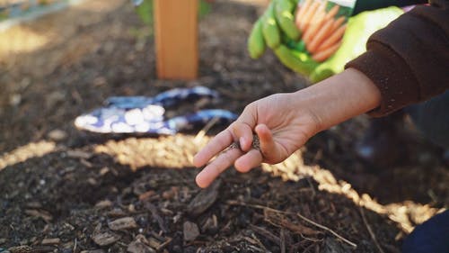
(1) How long is the twig at [298, 214]?
Solution: 15.5 cm
(2) Width of the wood chip at [204, 199] please.
Solution: 1.9 cm
(3) Along its longest axis, how long is the wood chip at [204, 199]?
Solution: 4.9 cm
(4) Along the viewing direction, how far away is the twig at [298, 214]?
Solution: 72.1 cm
